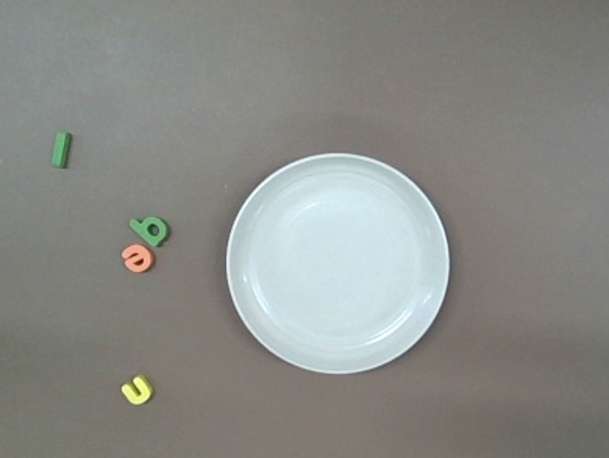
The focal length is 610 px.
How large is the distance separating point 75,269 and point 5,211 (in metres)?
0.08

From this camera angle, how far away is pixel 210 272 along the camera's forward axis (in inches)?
22.62

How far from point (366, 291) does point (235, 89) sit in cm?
21.6

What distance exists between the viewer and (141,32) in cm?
56.3

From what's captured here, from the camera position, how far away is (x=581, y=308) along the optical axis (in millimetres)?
544

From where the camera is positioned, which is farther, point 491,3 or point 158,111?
point 158,111

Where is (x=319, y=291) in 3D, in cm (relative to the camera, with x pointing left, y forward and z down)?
(-1.4, 55.9, 5.8)

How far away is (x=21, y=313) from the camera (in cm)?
59.5

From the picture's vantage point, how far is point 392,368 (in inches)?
22.25

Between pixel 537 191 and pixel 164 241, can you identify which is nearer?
pixel 537 191

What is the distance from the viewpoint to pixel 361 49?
1.791ft

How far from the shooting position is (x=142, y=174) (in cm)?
57.3

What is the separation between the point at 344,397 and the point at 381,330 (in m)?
0.08

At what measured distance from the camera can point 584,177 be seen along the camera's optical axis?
53.5 cm

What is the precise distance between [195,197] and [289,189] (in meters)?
0.09

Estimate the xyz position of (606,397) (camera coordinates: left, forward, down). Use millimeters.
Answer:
(-291, 547, 162)

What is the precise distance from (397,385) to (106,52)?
403mm

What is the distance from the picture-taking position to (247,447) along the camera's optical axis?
1.920ft

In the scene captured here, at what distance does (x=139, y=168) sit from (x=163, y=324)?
0.15 m

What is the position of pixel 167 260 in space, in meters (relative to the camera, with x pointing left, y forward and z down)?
(0.127, 0.577, 0.030)

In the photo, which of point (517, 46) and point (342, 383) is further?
point (342, 383)
